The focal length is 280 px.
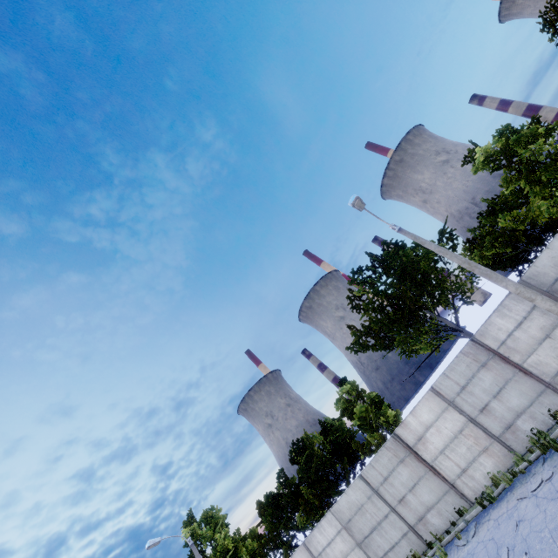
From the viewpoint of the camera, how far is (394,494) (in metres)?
13.1

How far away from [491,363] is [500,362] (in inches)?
11.7

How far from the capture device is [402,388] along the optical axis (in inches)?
2972

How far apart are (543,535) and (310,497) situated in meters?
15.5

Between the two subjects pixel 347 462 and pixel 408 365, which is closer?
pixel 347 462

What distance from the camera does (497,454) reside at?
37.0 ft

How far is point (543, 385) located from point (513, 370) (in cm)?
97

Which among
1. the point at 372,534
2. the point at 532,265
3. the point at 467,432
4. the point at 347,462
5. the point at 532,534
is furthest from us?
the point at 347,462

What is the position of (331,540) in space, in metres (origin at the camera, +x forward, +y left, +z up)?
(14.74, -2.79, -13.84)

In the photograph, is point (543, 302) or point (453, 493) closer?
point (543, 302)

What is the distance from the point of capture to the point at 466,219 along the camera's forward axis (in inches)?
3044

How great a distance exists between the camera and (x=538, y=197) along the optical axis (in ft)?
44.7

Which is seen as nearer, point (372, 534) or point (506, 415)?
point (506, 415)

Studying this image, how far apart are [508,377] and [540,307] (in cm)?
324

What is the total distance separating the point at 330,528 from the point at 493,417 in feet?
33.9

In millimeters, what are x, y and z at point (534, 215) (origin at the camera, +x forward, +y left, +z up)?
(14070, -12905, 3188)

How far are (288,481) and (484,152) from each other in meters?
24.9

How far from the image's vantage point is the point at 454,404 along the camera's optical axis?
477 inches

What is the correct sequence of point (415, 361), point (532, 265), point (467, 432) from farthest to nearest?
point (415, 361) → point (467, 432) → point (532, 265)

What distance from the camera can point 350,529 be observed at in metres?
14.1

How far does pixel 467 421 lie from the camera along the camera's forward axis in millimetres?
11867

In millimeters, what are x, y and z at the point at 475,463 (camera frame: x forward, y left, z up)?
(11633, -8197, -7689)

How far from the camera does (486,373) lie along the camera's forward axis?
11617 mm
